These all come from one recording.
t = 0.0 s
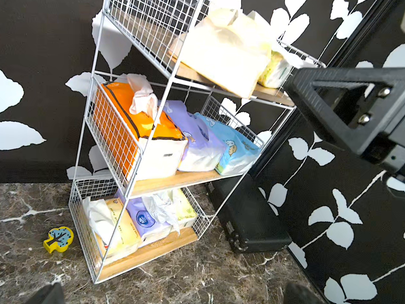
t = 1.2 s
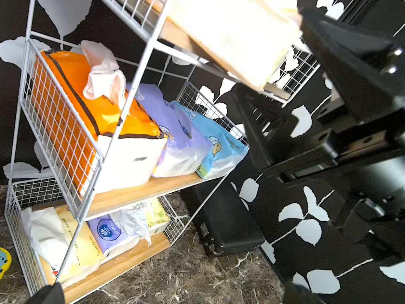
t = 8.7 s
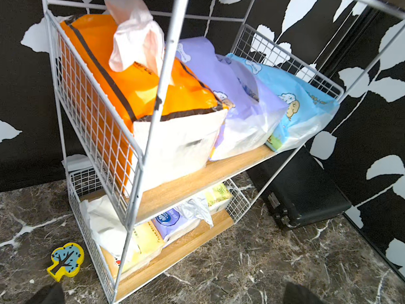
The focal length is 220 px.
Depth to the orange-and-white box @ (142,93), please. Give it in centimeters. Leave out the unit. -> 14.8
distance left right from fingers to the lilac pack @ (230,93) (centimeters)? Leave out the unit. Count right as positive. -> 5.2
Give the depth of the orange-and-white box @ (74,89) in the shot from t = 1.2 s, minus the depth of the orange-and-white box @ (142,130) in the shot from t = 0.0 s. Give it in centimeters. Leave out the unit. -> -8.0
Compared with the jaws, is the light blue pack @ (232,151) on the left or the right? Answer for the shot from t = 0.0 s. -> right
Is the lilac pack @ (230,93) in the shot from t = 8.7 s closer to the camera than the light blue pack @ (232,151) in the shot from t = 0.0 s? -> Yes.
